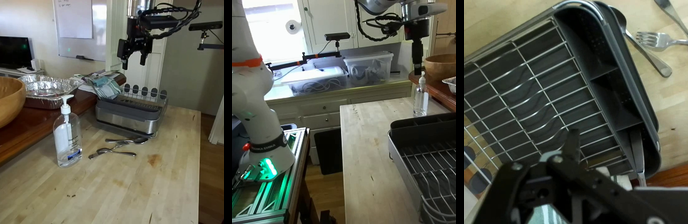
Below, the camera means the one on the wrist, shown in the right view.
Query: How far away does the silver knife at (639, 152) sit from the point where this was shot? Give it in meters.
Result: 0.397 m.
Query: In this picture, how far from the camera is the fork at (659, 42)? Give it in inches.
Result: 16.6 in.
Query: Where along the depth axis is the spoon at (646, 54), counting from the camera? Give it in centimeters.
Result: 44.4 cm.
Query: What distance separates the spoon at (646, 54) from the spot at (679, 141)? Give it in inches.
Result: 8.8 in.
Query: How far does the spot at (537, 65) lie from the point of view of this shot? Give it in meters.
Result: 0.446 m.
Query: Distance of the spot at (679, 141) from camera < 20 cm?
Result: No.
